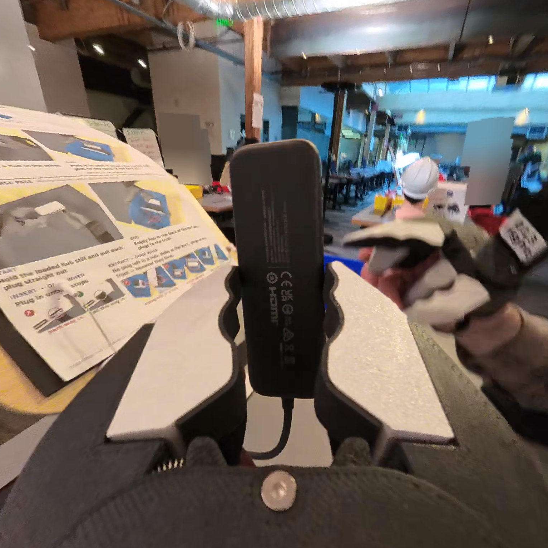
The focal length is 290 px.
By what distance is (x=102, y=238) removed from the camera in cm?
32.7

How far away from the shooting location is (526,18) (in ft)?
10.068

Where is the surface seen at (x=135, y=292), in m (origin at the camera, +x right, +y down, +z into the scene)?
(-0.150, 0.022, 0.316)

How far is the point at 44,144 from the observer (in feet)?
1.191

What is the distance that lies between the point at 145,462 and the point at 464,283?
0.259 m

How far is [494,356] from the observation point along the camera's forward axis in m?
0.327

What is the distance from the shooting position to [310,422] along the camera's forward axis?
0.403 metres

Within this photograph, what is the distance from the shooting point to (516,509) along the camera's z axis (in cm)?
4.6

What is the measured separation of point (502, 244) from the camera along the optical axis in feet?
0.895

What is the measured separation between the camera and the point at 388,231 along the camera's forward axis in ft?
0.811

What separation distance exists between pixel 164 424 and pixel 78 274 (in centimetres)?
28.3

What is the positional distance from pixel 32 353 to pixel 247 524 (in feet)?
0.872

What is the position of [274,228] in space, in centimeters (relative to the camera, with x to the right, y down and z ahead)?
(0.1, -1.9, 12.7)

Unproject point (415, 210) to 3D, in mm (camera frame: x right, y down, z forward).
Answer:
(907, -397, 1840)

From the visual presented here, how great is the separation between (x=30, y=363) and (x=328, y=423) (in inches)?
10.10

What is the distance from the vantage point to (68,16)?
17.539 feet

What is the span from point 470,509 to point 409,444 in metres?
0.013
